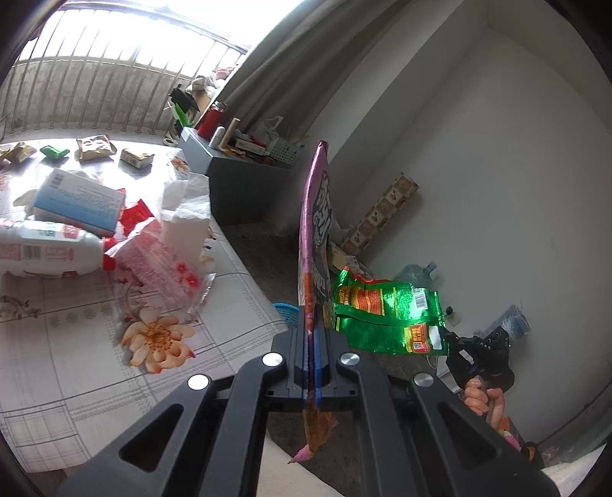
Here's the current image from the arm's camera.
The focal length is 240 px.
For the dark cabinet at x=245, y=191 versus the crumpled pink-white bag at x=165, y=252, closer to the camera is the crumpled pink-white bag.
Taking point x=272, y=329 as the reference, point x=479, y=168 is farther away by 96.1 cm.
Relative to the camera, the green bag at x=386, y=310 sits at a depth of 36.9 cm.
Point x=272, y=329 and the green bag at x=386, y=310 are 18.9 cm apart.
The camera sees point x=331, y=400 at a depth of 6.7 cm.
